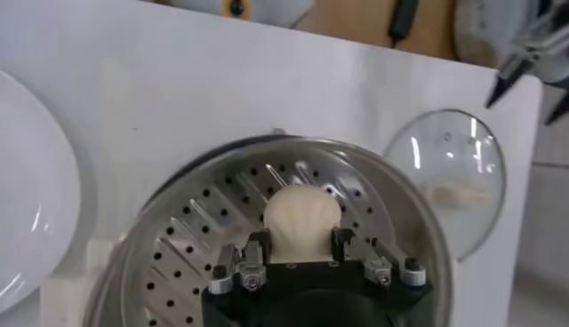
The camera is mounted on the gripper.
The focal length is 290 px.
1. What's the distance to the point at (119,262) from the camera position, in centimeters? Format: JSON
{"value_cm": 21.4}
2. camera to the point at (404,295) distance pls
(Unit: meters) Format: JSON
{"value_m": 0.139}
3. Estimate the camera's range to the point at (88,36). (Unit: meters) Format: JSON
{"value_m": 0.345}
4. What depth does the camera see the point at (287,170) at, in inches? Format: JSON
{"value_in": 11.3}
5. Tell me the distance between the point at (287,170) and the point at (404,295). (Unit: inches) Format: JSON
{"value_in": 6.6}
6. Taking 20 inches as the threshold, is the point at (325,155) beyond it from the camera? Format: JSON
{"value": false}
